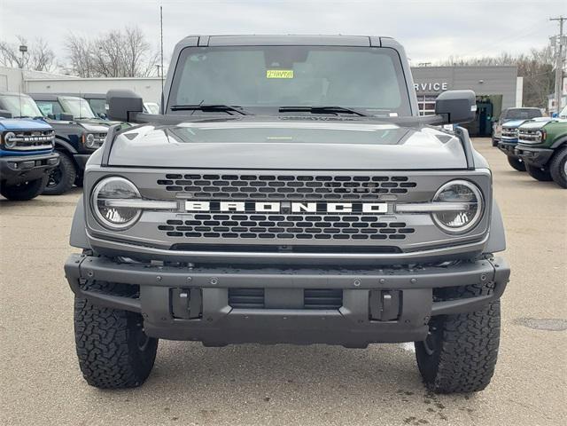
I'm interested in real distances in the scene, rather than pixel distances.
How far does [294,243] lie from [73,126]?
10.0m

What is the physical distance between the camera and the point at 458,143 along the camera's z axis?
9.67ft

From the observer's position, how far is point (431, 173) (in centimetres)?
269

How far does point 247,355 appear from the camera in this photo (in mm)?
3881

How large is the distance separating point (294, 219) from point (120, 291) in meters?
0.88

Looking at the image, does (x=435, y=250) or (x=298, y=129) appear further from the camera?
(x=298, y=129)

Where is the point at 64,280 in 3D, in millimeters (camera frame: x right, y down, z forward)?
(-1957, 605, 5590)

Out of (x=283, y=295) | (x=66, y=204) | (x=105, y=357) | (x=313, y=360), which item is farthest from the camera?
(x=66, y=204)

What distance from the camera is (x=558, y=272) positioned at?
602 centimetres

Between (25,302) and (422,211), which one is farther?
(25,302)

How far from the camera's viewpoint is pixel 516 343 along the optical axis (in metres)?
4.11

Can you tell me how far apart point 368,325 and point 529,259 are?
4565 millimetres

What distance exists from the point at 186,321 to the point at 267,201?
0.62 m

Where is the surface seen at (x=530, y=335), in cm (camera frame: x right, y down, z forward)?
(168, 84, 427)

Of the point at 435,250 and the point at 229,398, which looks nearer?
the point at 435,250

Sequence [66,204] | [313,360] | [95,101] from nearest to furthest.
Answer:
1. [313,360]
2. [66,204]
3. [95,101]

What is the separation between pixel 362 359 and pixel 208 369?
0.94 m

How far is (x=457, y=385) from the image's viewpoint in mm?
3217

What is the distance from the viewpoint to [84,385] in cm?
341

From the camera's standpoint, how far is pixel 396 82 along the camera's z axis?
4148 millimetres

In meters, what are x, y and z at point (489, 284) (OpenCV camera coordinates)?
(0.92, 0.32, 2.79)

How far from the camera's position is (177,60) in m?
4.30

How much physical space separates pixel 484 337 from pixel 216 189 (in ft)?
4.93
